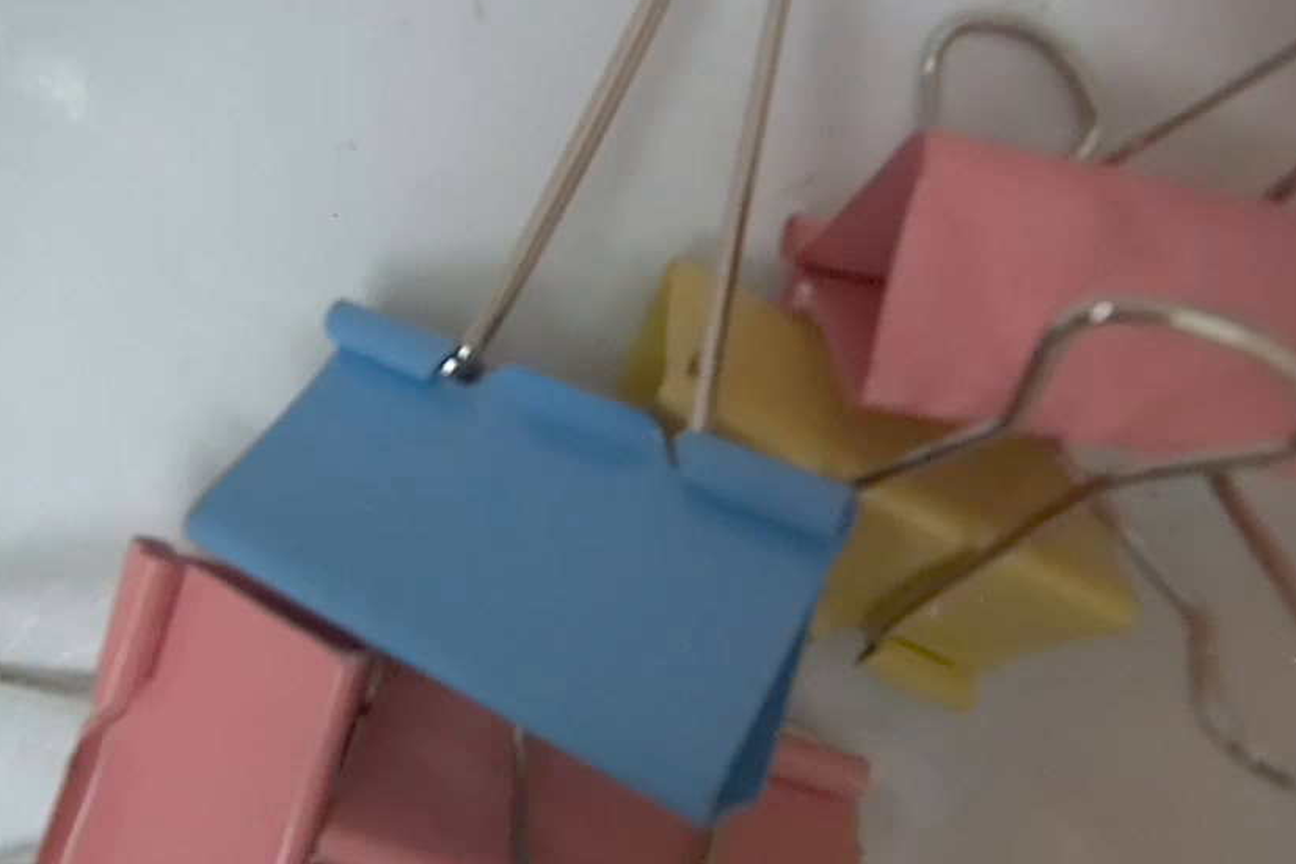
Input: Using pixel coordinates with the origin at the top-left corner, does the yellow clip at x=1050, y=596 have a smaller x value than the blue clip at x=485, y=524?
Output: No
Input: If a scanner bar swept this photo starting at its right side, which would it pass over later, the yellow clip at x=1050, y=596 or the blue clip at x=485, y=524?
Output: The blue clip
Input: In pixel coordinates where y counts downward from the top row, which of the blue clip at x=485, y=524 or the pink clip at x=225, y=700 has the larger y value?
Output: The pink clip
